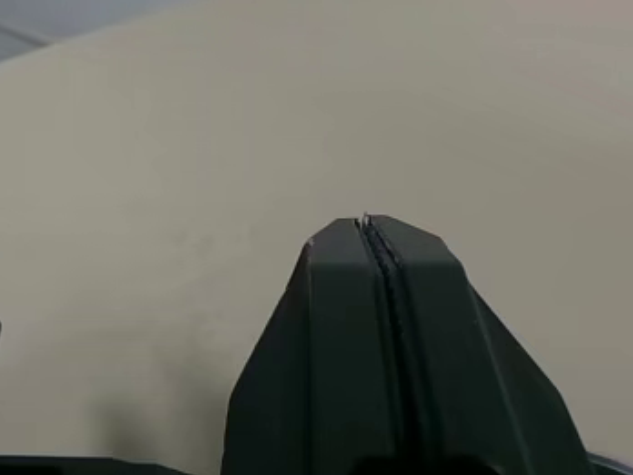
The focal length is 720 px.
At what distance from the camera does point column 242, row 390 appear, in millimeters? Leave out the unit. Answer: 70
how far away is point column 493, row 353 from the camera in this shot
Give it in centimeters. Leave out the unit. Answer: 7.1
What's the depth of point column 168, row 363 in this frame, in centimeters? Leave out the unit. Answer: 28.1
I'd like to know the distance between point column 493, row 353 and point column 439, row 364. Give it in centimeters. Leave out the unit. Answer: 0.7
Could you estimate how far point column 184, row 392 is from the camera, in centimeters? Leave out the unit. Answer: 26.8
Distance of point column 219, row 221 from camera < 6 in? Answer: no
